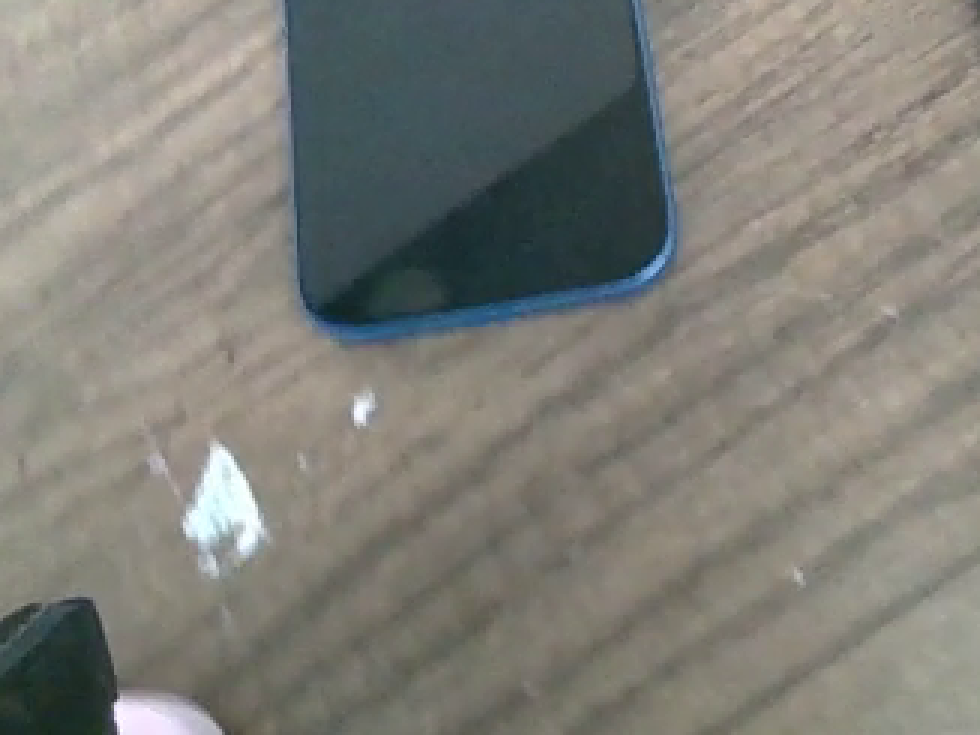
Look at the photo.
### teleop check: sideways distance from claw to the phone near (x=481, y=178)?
Left 1.5cm

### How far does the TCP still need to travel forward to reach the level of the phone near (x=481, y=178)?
Approximately 13.1cm

